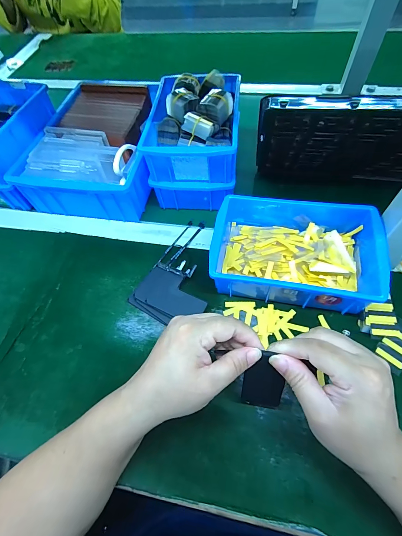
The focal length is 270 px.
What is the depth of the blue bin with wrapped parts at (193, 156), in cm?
41.8
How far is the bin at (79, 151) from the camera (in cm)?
49.3
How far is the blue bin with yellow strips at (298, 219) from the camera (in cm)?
36.6
